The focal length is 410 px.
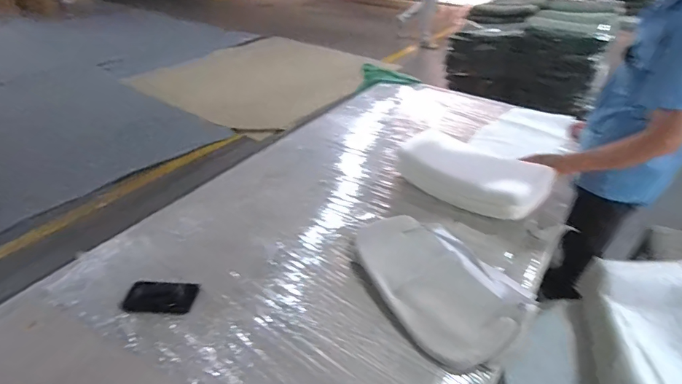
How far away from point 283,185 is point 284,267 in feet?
1.395

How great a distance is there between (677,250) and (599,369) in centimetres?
67.5

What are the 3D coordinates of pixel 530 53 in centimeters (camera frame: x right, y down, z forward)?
(109.9, -80.1, 237.3)

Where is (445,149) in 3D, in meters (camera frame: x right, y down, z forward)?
(0.323, -0.130, 1.269)

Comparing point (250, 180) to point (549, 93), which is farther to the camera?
point (549, 93)

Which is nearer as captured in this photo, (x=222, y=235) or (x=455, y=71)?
(x=222, y=235)

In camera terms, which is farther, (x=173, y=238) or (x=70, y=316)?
(x=173, y=238)

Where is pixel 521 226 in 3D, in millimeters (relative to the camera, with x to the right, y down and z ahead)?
(506, 97, 1147)

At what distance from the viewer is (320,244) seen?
3.481ft

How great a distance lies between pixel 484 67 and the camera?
256.6 cm

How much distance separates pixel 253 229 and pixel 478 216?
0.657m

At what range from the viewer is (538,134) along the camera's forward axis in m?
1.585

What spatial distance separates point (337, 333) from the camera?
2.910 ft

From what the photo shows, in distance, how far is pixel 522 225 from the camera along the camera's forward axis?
1.147 metres

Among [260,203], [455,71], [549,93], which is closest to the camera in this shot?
[260,203]

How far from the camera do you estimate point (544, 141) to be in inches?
60.74

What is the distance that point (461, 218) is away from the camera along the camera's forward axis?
1.249 metres

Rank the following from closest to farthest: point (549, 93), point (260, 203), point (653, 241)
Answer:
point (260, 203) < point (653, 241) < point (549, 93)

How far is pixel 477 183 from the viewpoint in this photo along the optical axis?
121.3 cm

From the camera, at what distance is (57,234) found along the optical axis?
2.197 m

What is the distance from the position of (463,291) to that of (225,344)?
546 mm

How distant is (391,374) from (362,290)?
0.761 ft

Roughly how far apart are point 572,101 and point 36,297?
99.47 inches
